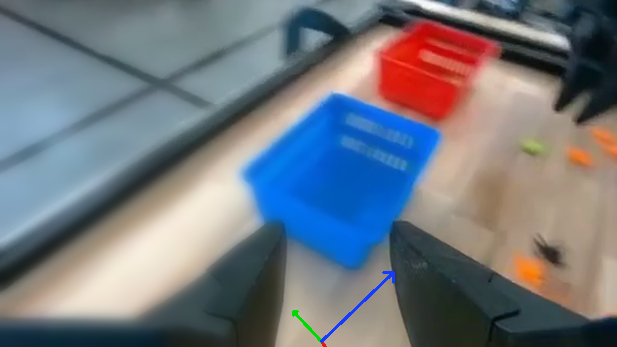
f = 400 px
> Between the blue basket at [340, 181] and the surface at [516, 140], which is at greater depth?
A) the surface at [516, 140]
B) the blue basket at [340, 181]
A
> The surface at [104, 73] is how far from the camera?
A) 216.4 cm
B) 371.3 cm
A
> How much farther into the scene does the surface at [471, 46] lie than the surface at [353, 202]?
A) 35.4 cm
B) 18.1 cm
B
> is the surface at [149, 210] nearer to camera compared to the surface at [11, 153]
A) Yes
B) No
A
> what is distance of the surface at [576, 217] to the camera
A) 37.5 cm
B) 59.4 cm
A
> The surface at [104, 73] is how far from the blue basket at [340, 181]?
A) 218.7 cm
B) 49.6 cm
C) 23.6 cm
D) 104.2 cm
A
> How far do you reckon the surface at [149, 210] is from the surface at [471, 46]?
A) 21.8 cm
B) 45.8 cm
B
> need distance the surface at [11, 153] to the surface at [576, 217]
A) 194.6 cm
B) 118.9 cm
A
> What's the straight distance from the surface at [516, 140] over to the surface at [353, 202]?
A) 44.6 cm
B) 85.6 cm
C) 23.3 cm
C
